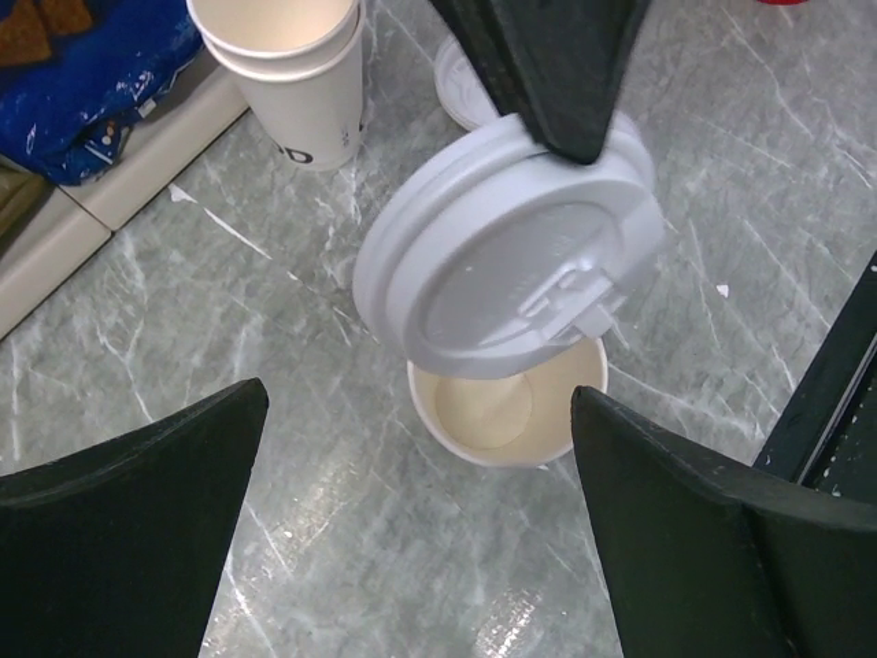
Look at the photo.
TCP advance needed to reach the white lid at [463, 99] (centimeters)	29.8
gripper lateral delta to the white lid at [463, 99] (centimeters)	2.2 right
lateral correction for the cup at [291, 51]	left
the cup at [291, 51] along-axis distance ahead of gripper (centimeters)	18.7
